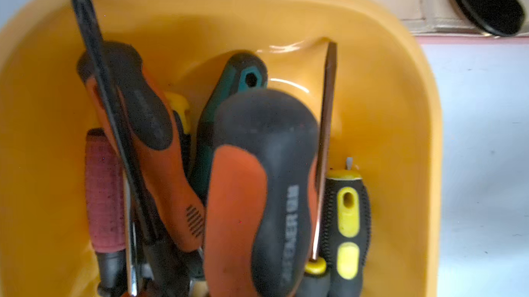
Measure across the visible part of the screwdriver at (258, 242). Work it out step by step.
Actual span ≈ 2.7 cm
Opposite edges: (205, 239), (309, 245)
Span in the image = √((309 - 205)² + (245 - 239)²) = 104 px
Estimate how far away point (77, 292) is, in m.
0.118
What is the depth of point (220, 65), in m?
0.128
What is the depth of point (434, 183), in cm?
10.2
